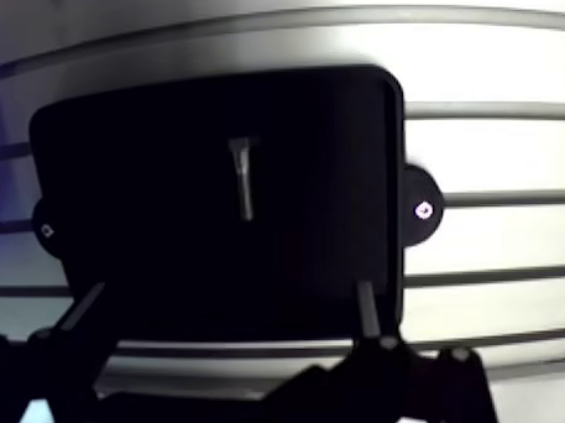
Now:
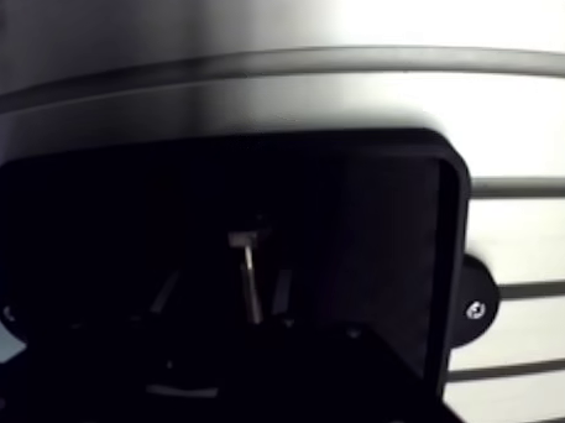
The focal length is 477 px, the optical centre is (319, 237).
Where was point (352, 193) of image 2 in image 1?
[319, 114]
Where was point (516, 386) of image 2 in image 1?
[473, 294]
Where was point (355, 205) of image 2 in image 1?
[321, 123]
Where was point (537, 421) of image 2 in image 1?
[498, 334]
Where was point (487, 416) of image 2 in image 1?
[445, 326]
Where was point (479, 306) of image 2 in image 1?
[426, 206]
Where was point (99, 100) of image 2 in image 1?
[132, 52]
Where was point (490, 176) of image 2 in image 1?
[428, 100]
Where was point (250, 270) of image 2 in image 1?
[244, 174]
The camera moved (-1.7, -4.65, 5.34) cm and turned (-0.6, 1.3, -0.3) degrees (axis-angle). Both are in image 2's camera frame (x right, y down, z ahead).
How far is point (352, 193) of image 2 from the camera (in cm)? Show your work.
In image 1: (319, 114)
Lens distortion: small
Corrected for the turn = (319, 114) rotated by (0.6, -1.3, 0.3) degrees = (309, 109)
Parallax in y = 109 - 193 = -84 px
Pixels from centre = 109 - 237 = -128 px
Depth = (focal length * move down - pixels from centre * move ahead) / parallax = (477 * (-4.65) - (-128) * 5.34) / (-84) = (-2218.05 - (-683.52)) / (-84) = -1534.53 / (-84) = 18.3 cm
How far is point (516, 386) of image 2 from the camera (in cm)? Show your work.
In image 1: (473, 294)
Lens distortion: too large to triangulate
Depth by eye ~ 22.8 cm
